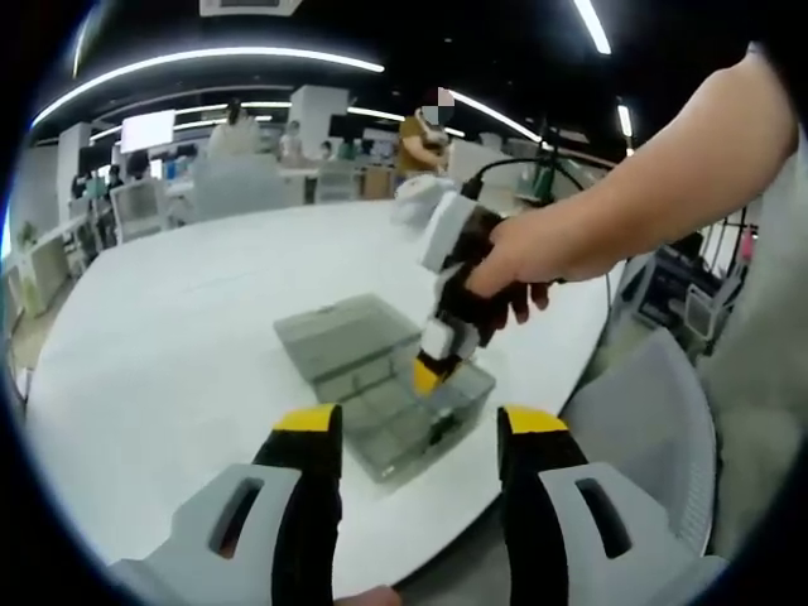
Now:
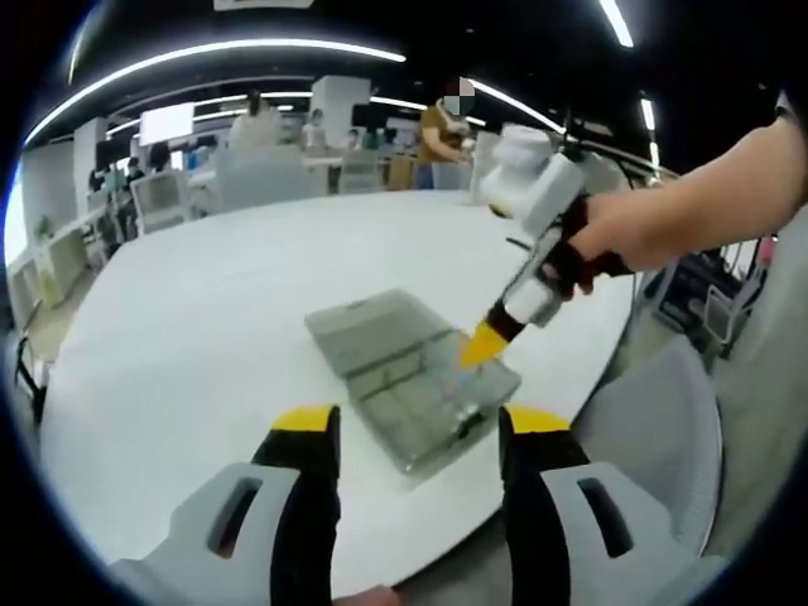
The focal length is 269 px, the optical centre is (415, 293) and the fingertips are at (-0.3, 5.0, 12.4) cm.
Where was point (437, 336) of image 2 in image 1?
[407, 340]
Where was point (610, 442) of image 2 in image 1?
[596, 439]
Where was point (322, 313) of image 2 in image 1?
[291, 319]
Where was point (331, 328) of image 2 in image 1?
[301, 335]
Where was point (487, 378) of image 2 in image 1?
[460, 381]
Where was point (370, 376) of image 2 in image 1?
[339, 382]
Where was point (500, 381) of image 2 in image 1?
[474, 384]
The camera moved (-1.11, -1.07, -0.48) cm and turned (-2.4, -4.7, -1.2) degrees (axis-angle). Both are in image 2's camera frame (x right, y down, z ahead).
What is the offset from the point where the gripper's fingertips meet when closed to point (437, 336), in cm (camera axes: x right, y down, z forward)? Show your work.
Match in image 1: (407, 340)
Lens distortion: small
Without the rotation = (407, 340) rotated by (2.4, 4.7, 1.2) degrees = (428, 329)
Disparity in x = 428 - 437 = -9 px, too small to triangulate
Depth by eye ≈ 33.8 cm
Right of the camera = (x - centre x) * depth / focal length = (437 - 415) * 33.8 / 269 = 2.8 cm
Down from the camera = (y - centre y) * depth / focal length = (336 - 293) * 33.8 / 269 = 5.4 cm
From the fingertips = (right, down, depth) - fingertips = (2.8, 5.4, 33.8) - (-0.3, 5.0, 12.4) = (3.1, 0.4, 21.4) cm
Is that point where the fingertips would close? no
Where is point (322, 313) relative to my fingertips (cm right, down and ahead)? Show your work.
Match in image 1: (291, 319)
Lens distortion: small
Without the rotation = (291, 319) rotated by (2.4, 4.7, 1.2) degrees = (317, 305)
Disparity in y = 305 - 313 = -8 px, too small to triangulate
Depth by eye ≈ 35.1 cm
Right of the camera ≈ -12.6 cm
Down from the camera ≈ 2.8 cm
From the fingertips = (right, down, depth) - fingertips = (-12.6, 2.8, 35.1) - (-0.3, 5.0, 12.4) = (-12.3, -2.2, 22.7) cm
Is that point where the fingertips would close? no
